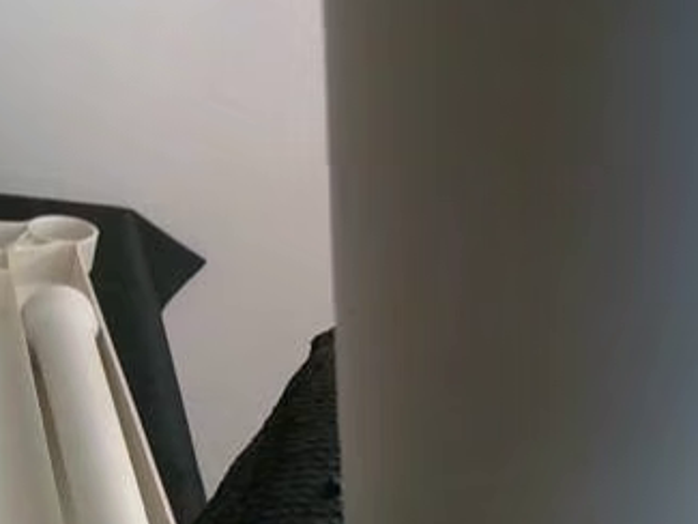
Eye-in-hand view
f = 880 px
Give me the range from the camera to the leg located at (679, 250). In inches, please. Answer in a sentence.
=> Relative to the camera, the leg located at (679, 250) sits at a depth of 2.0 in.
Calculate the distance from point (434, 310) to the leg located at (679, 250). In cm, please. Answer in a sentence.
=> distance from point (434, 310) to the leg located at (679, 250) is roughly 1.6 cm
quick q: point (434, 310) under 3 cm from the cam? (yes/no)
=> No.
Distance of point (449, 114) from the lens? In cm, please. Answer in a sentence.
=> Measured from the camera, point (449, 114) is 5.2 cm away.
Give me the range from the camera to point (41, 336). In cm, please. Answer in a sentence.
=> The z-distance from the camera to point (41, 336) is 57.6 cm.
